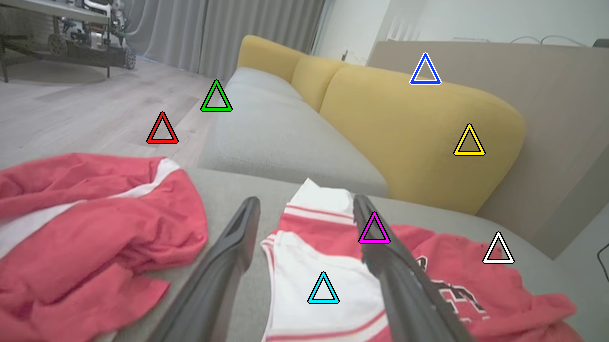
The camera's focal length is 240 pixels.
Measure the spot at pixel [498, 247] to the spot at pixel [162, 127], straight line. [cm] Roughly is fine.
157
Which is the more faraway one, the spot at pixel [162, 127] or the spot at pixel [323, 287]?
spot at pixel [162, 127]
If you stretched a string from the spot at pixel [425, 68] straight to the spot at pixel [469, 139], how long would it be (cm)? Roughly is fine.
75
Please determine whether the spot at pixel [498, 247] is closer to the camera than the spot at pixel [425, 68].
Yes.
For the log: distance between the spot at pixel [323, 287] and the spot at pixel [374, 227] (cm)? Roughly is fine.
18
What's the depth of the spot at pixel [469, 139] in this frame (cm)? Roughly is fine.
64
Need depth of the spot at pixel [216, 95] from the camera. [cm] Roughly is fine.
248
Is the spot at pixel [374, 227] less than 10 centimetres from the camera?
Yes.
